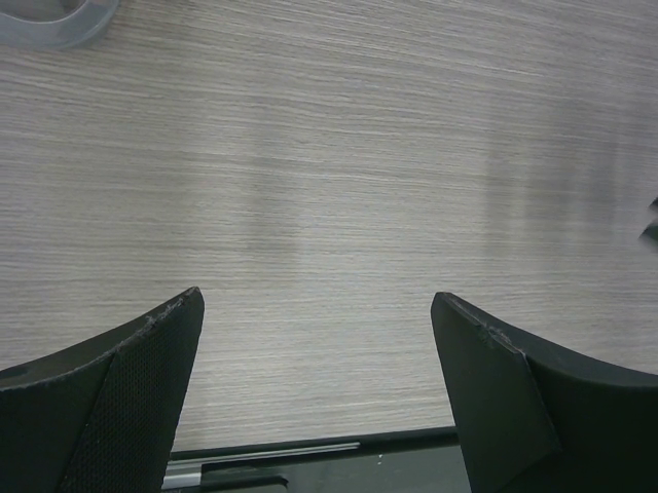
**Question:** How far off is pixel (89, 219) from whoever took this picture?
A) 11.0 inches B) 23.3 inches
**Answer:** A

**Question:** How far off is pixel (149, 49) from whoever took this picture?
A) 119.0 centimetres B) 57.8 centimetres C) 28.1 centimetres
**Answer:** C

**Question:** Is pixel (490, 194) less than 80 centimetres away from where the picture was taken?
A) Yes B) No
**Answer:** A

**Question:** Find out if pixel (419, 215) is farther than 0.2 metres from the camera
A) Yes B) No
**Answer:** A

